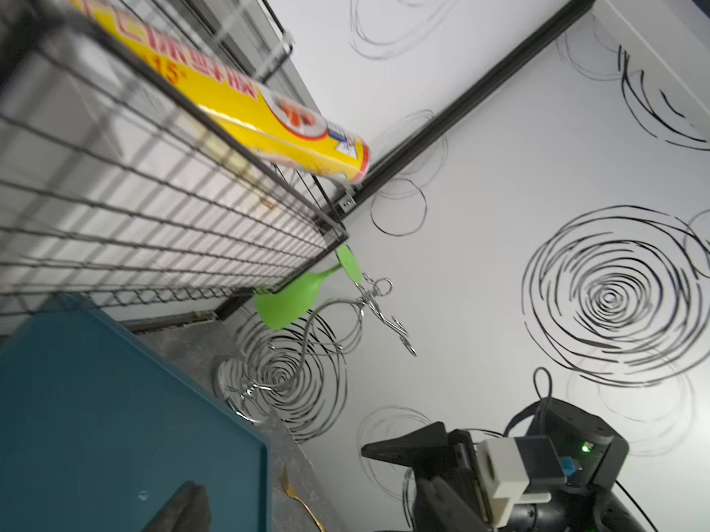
**Question:** right of the claw: the blue tray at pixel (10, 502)? Return a boolean.
**Answer:** false

**Question:** Estimate depth: the blue tray.
**Answer:** 14.9 centimeters

